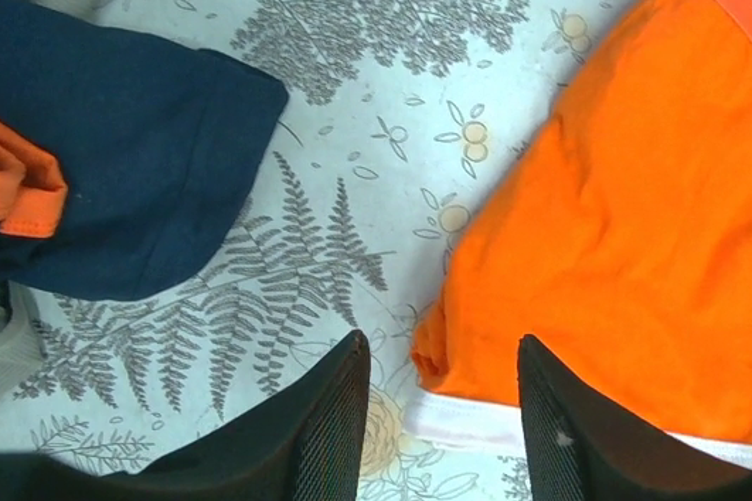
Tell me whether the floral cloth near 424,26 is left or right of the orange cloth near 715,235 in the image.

left

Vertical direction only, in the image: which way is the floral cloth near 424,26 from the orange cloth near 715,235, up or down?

up

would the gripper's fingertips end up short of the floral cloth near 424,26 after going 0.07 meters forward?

yes

